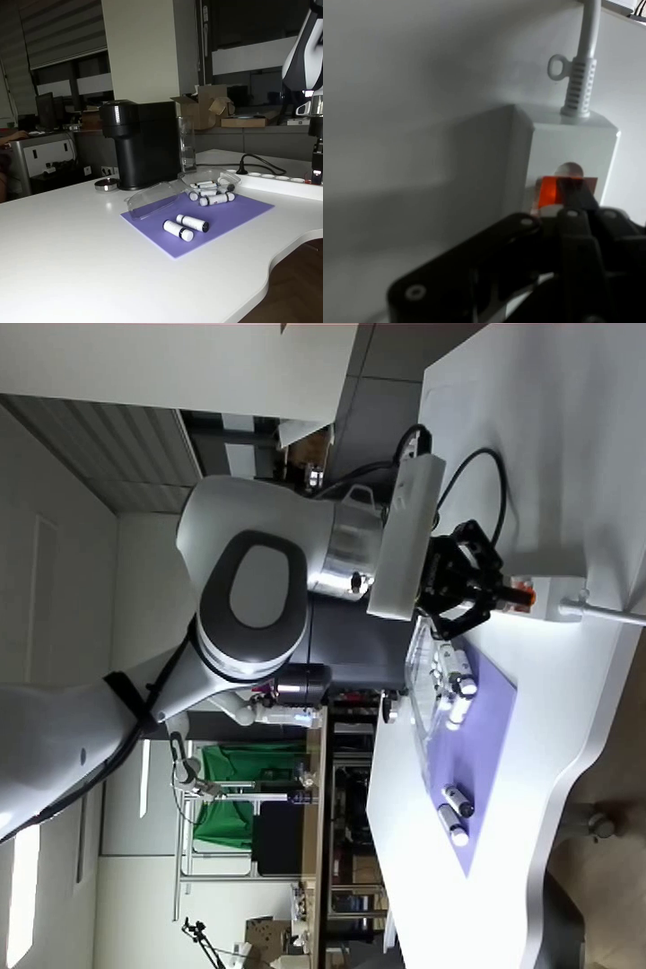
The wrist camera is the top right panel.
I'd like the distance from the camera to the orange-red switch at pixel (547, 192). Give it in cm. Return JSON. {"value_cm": 16.3}
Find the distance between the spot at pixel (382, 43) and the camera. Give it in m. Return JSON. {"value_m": 0.167}
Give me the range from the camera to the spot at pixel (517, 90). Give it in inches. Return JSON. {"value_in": 7.1}
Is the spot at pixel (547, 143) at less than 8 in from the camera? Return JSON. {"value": true}
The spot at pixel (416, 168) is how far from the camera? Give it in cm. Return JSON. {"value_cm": 19.4}
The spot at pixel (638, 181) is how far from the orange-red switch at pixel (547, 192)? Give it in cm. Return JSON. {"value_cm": 8.7}
